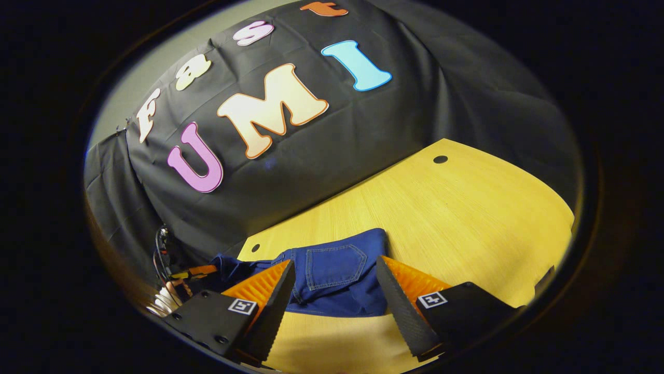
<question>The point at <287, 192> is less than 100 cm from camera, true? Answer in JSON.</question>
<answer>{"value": true}</answer>
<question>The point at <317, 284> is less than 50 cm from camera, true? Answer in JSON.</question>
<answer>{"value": true}</answer>
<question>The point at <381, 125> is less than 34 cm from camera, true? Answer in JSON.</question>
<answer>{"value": false}</answer>
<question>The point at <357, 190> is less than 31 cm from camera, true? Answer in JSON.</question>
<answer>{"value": false}</answer>
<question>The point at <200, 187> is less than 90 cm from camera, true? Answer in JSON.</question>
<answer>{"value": true}</answer>
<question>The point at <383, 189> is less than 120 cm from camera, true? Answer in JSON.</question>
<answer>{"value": true}</answer>
